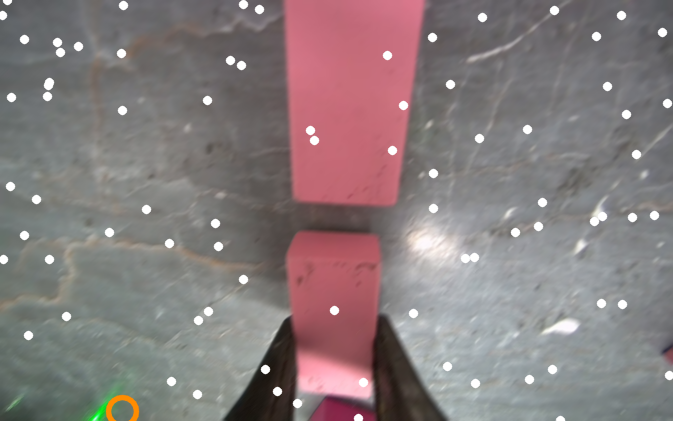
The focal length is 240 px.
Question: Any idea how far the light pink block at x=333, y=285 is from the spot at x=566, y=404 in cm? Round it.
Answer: ~15 centimeters

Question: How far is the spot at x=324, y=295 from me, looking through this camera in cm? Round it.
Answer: ~7 centimeters

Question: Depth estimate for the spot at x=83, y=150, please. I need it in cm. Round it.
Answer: ~8 centimeters

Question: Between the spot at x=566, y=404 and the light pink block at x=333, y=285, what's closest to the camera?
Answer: the light pink block at x=333, y=285

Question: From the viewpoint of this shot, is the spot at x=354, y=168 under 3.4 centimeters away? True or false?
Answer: false

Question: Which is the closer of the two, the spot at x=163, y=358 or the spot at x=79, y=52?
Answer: the spot at x=79, y=52

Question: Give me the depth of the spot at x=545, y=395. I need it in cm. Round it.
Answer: ~12 centimeters

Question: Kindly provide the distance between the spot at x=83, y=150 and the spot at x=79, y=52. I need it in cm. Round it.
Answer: ~3 centimeters

